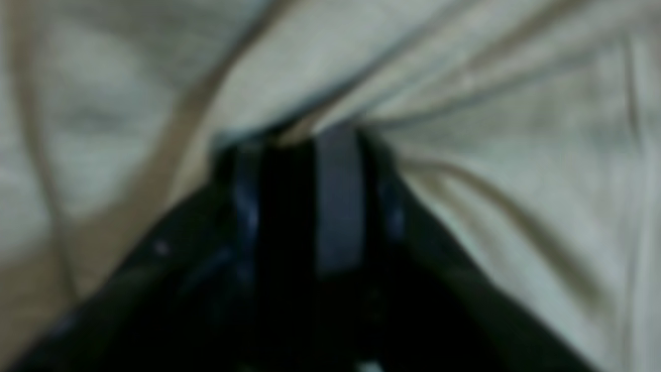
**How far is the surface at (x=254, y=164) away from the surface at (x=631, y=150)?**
7.4 cm

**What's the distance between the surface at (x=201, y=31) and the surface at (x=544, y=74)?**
7.1 cm

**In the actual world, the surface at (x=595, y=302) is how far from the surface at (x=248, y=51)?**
9.0 cm

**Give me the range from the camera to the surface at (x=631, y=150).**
11.0 cm

